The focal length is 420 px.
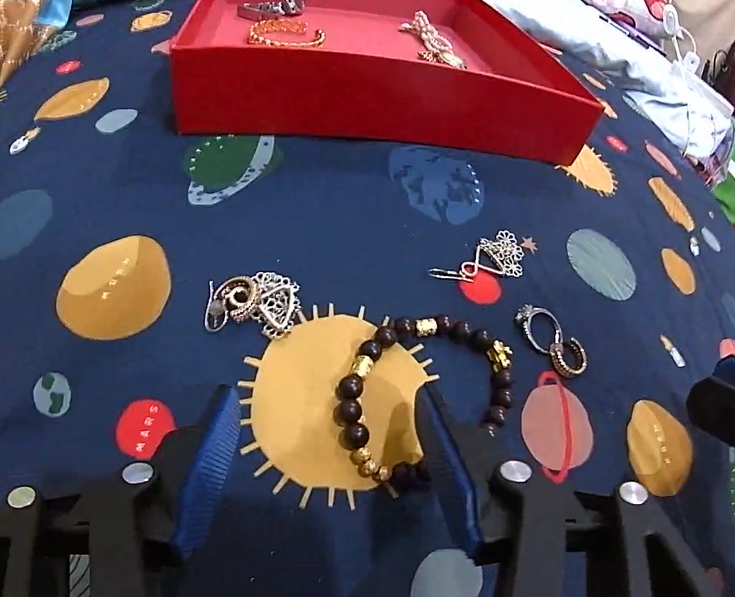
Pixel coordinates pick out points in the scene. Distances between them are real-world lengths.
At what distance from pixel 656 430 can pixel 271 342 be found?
0.174 metres

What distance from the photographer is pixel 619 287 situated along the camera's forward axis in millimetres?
196

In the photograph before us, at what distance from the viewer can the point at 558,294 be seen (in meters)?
0.181

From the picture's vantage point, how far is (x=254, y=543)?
0.331 ft

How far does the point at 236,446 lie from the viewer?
0.116m

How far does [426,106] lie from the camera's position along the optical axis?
7.62 inches

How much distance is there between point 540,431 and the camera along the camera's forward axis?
0.141 metres

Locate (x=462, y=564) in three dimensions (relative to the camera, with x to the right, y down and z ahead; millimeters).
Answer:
(32, 83, 109)

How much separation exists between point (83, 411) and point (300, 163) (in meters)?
0.143

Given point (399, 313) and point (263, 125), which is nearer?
point (399, 313)

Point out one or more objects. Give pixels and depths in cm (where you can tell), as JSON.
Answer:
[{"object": "flower earring", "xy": [493, 258], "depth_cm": 18.3}, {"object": "red tray", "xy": [378, 106], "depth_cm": 19.0}, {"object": "dark bead bracelet", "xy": [358, 391]}, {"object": "planet-print bedspread", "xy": [52, 222], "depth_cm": 14.0}, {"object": "gold bangle", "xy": [287, 34]}]

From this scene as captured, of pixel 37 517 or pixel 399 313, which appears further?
pixel 399 313

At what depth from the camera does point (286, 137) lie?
198mm

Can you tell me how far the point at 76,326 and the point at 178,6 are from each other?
348mm

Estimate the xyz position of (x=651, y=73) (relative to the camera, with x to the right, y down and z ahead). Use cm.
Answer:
(47.7, -35.3, 49.0)

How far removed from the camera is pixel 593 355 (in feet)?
0.547

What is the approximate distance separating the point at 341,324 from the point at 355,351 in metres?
0.011

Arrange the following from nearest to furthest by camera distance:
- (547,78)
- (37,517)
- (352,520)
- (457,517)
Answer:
(37,517)
(457,517)
(352,520)
(547,78)
